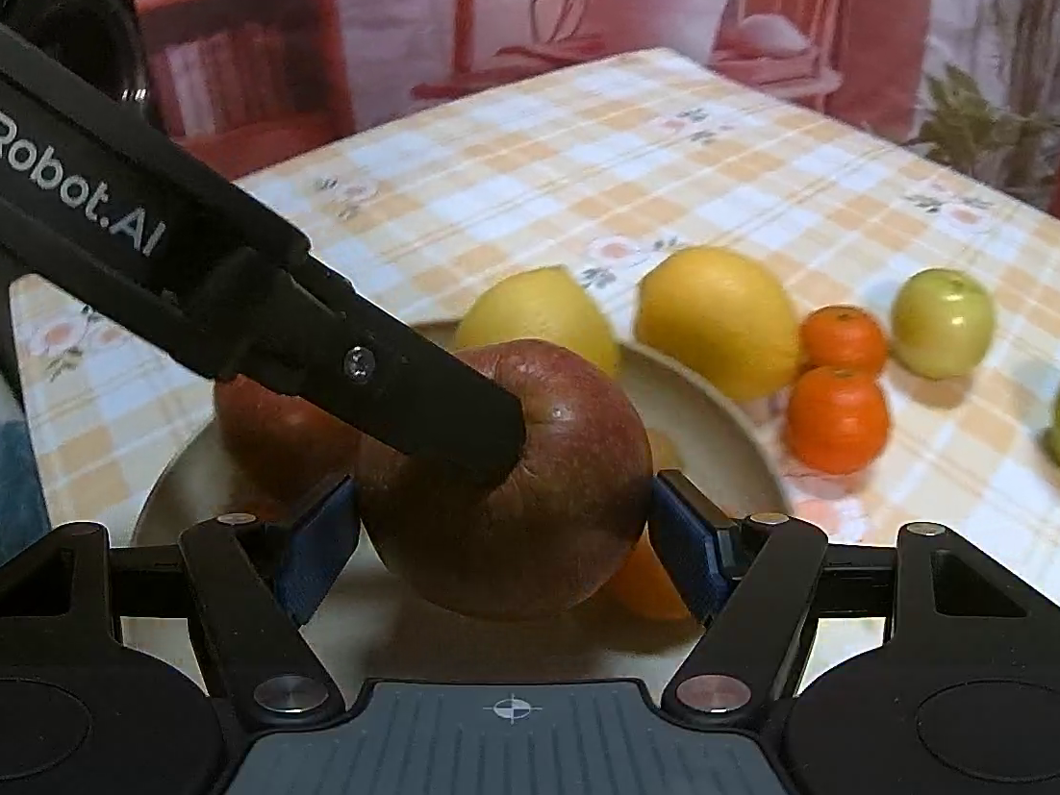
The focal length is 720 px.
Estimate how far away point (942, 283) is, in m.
0.252
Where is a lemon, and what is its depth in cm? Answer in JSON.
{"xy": [716, 309], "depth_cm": 24.0}
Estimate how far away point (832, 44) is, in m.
0.685
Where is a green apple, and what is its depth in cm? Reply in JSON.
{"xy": [946, 313], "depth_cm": 24.4}
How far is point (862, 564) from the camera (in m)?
0.086
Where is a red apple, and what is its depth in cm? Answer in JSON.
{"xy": [528, 548], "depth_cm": 12.3}
